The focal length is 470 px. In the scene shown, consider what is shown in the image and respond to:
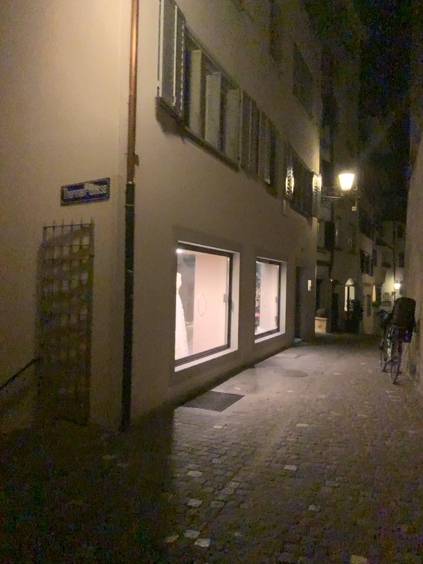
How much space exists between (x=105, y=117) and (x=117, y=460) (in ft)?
10.8

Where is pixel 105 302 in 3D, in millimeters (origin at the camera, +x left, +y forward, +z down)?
(1057, 4738, 262)

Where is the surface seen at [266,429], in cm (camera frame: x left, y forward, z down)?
(-57, 476, 156)

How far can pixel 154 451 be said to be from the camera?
164 inches

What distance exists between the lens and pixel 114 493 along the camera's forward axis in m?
3.35

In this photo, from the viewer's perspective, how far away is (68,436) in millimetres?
4445

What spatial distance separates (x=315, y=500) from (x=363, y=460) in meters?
0.88

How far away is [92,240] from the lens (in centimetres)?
475

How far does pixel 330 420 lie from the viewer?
498 cm

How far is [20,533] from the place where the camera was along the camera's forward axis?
110 inches

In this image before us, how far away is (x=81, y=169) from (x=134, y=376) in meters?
2.20

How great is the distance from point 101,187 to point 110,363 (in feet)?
5.83

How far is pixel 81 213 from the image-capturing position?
15.6 feet

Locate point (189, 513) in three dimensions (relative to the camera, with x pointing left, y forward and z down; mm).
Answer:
(142, 3154, 1594)

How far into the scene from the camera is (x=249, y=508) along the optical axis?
126 inches

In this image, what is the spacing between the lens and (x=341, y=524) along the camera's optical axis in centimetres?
300
